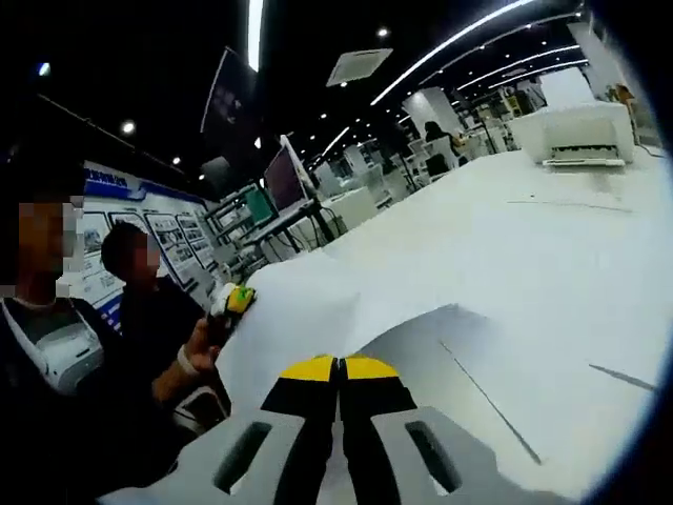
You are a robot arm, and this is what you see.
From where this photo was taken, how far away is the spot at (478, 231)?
I'd say 304 millimetres.
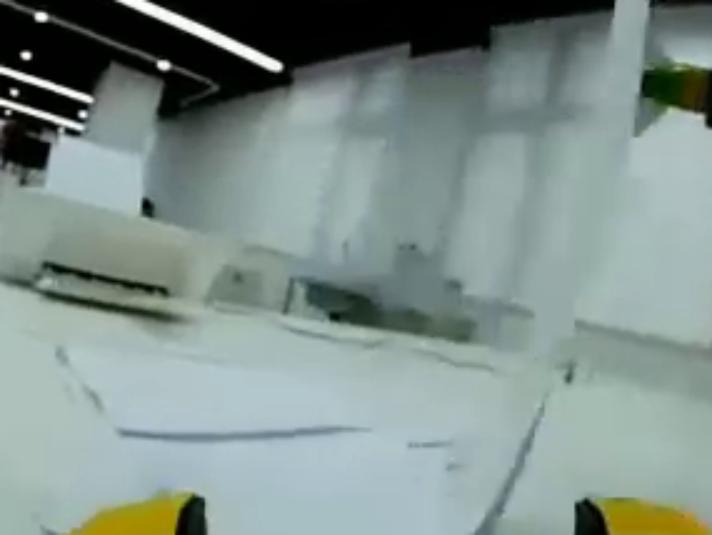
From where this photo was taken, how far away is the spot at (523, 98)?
I'd say 2936 millimetres.
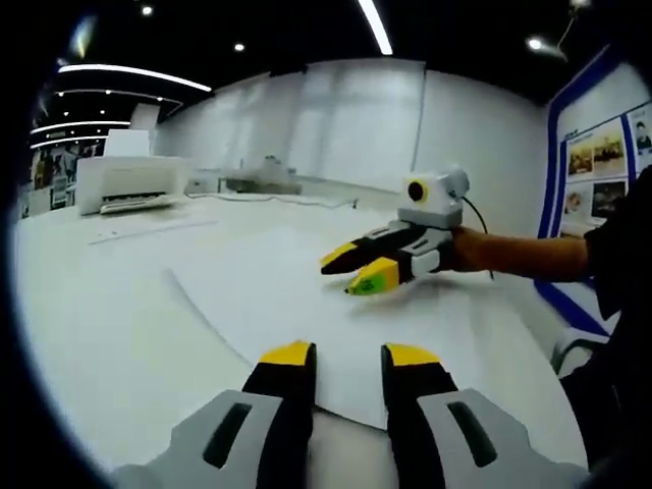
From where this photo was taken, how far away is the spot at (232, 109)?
I'd say 2863 millimetres.
